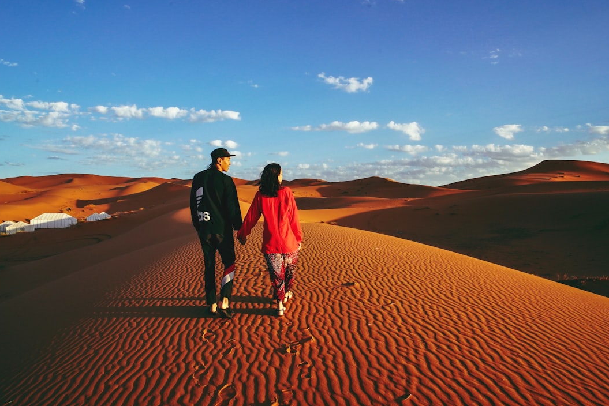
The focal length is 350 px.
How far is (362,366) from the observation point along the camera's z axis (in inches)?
145

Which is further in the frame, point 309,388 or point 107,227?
point 107,227

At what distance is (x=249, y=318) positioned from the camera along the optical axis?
4.81 m

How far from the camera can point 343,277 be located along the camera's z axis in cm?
670

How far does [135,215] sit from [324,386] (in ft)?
85.6

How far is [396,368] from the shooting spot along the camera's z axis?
3.64 m

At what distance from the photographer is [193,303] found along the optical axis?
5.53 m

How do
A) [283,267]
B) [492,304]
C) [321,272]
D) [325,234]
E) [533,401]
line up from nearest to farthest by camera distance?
[533,401]
[283,267]
[492,304]
[321,272]
[325,234]

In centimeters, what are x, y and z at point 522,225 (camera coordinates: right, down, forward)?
(1271, 134, 2031)

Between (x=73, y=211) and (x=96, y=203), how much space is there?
953 cm

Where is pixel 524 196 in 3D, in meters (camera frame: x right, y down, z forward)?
(15.61, -0.42, 24.74)

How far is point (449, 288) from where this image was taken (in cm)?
633

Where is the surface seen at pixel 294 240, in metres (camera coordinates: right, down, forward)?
(-0.14, 0.52, 4.76)

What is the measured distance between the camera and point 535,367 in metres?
3.75

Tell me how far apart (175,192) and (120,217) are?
26504 millimetres

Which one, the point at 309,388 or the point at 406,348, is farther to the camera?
the point at 406,348

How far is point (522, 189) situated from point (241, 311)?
4008 cm

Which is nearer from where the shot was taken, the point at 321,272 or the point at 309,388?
the point at 309,388

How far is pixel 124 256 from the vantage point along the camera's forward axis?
11145mm

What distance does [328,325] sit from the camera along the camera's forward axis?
15.0 ft

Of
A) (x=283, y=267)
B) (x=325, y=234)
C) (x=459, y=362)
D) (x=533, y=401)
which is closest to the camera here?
(x=533, y=401)

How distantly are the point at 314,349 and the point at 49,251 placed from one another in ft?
64.8

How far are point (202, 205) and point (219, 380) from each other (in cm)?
207
